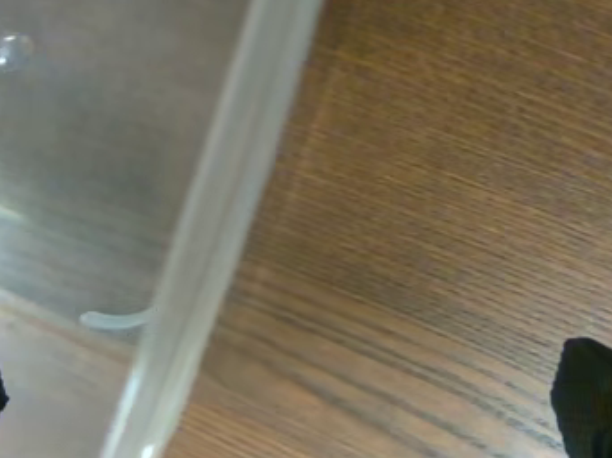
Prompt: The gripper needs to line up with the container @ (11,4); what side-to-side move does that take, in mm? A rough figure will do. Digits only. Use signs: + is right.
Response: -82

Prompt: Given the gripper's current pointing direction, how far ahead of the fingertips is the container @ (11,4), in mm? A rough figure will do. Digits only.
Response: 111

Prompt: vertical offset of the container @ (11,4) from the tool axis in the gripper frame, in mm? A rough figure will do. Digits only. Count up as positive.
Response: 38

